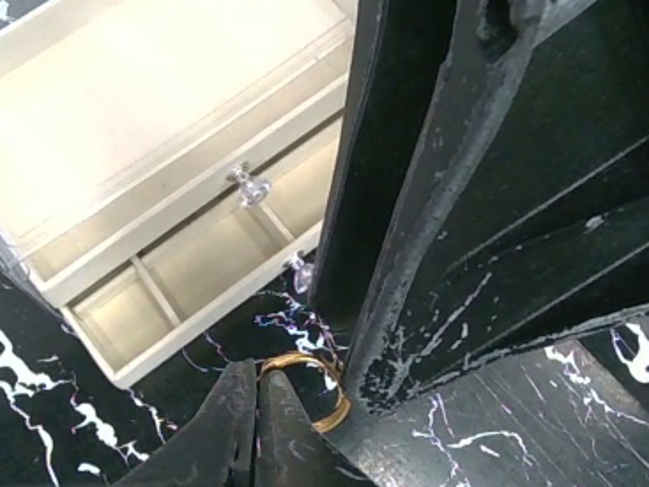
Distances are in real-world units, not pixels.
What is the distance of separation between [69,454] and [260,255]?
147 millimetres

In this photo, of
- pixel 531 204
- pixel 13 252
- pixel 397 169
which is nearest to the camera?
pixel 531 204

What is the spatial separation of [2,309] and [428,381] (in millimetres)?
306

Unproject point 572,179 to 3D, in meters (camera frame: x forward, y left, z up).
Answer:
(0.117, -0.040, 0.010)

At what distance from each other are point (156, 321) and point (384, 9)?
270 mm

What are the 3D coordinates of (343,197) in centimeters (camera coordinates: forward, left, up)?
(14.6, -0.4, 0.9)

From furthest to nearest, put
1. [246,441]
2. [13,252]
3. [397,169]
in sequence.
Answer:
[13,252] > [397,169] > [246,441]

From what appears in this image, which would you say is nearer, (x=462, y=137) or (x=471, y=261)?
(x=462, y=137)

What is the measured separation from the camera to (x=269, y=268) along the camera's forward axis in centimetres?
36.0

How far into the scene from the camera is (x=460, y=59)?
101 millimetres

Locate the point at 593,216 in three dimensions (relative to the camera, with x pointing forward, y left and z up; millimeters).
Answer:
(119, -45, 4)

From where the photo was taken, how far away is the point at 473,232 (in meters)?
0.12

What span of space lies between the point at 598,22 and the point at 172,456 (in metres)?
0.09

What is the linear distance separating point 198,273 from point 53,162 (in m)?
0.10

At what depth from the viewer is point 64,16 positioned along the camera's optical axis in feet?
1.14

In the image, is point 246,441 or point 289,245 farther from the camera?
point 289,245

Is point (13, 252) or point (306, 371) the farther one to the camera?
point (306, 371)

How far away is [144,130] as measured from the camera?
13.09 inches

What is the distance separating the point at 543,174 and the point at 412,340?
37mm

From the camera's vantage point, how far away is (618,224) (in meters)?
0.12

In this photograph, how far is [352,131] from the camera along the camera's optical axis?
14.0 centimetres

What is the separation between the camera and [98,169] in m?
0.32

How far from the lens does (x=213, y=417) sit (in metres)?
0.11
